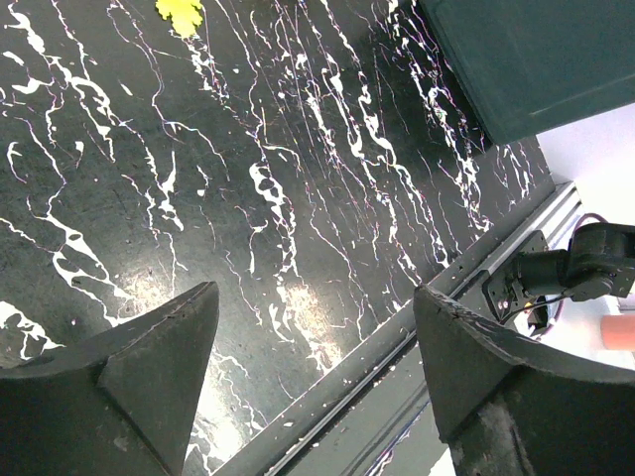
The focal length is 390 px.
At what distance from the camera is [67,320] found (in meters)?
0.251

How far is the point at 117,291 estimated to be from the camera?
270 millimetres

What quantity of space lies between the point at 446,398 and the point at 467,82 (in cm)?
55.9

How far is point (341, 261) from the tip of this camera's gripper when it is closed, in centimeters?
24.2

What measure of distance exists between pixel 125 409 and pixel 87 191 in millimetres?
237

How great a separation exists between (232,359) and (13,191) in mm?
190

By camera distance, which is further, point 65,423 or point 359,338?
point 359,338

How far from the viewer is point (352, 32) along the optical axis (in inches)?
18.04

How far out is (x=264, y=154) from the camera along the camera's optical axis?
35.9 centimetres

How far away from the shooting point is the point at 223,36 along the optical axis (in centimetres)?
35.5

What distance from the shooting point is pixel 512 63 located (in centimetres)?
50.4

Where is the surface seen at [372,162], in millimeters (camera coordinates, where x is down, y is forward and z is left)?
(-90, 440, -61)

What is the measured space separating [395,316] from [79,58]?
0.367 meters

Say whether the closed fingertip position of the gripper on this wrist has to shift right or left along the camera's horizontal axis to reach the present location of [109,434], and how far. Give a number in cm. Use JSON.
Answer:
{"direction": "left", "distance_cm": 3.9}

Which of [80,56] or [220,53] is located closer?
[80,56]

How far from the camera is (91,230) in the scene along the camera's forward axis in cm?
26.8

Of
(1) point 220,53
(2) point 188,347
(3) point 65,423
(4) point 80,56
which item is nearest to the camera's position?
(3) point 65,423

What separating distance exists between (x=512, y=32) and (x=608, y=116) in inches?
12.49

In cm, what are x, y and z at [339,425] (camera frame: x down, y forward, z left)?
(17.1, 35.6, -1.9)

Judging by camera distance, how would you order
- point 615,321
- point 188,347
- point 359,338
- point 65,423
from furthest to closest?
point 615,321
point 359,338
point 188,347
point 65,423

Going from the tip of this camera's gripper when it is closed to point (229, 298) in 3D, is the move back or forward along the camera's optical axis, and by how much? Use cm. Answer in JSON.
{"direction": "forward", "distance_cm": 16.8}

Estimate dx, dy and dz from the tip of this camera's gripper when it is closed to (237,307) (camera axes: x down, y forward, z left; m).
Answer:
(0.035, 0.170, 0.065)

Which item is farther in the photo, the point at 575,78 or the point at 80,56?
the point at 575,78

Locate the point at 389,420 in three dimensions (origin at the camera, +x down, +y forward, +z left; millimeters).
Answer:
(182, 390, -72)

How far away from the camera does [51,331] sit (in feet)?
0.803

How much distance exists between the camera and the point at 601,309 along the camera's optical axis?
2.386 ft

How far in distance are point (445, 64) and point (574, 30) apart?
0.165 m
